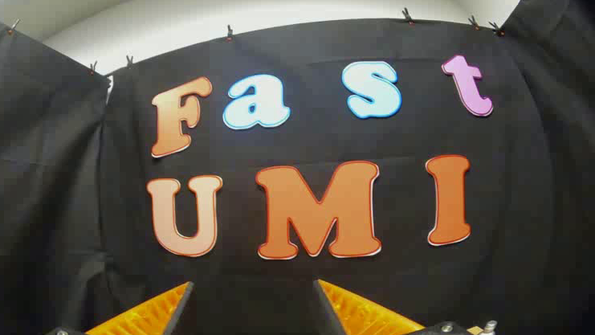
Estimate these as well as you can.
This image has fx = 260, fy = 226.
(1) Tell me: the spot at <276, 123> or the spot at <429, 223>, which is nearer the camera? Reply in plain English.
Solution: The closer one is the spot at <429, 223>.
(2) i need the depth for the spot at <141, 70>
Reply in plain English.
Solution: It's about 101.4 cm away.
(3) Given 44 cm, is the spot at <284, 132> nearer the camera than that? Reply YES or NO.
Solution: NO
(4) Need to know if the spot at <291, 62> is further from the camera than the spot at <477, 201>. Reply YES or NO.
Solution: YES
